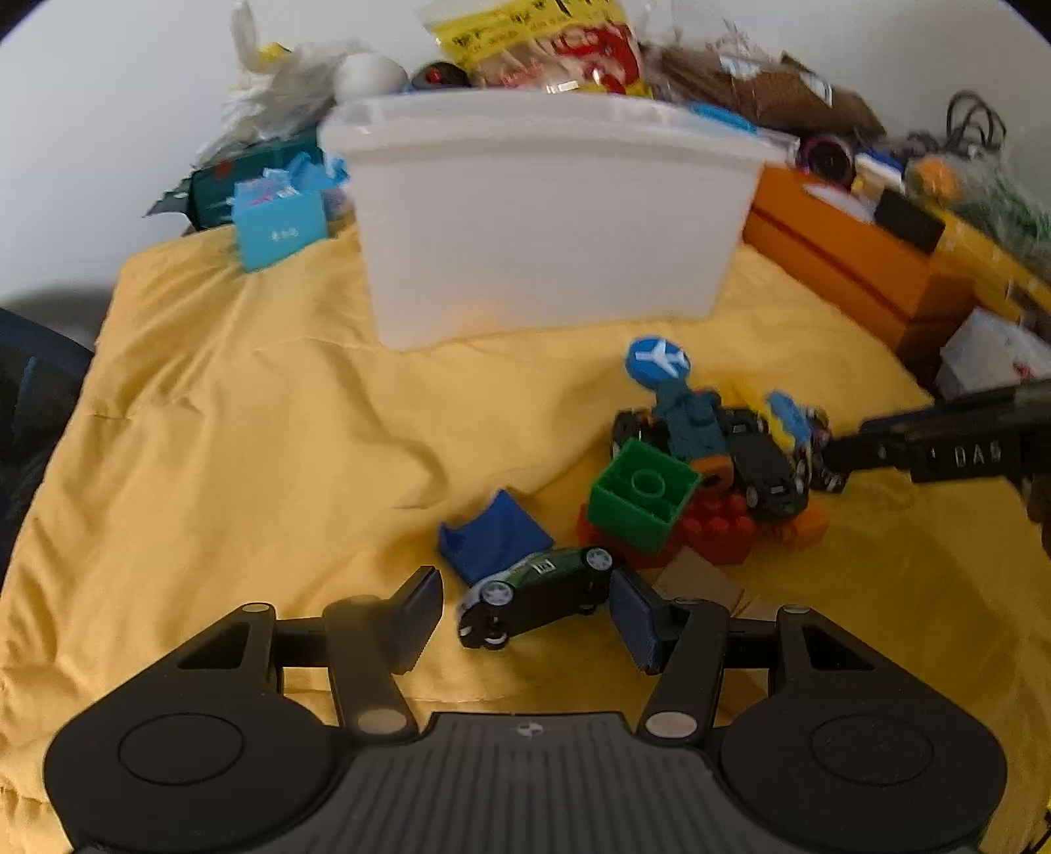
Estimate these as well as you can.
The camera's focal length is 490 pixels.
If the left and right halves of the photo were swapped, would the part of the yellow cloth @ x=230, y=460 end up in the right half?
yes

Suppose the lens faces north horizontally: is the yellow cloth @ x=230, y=460 more to the east or west of the image centre?
west

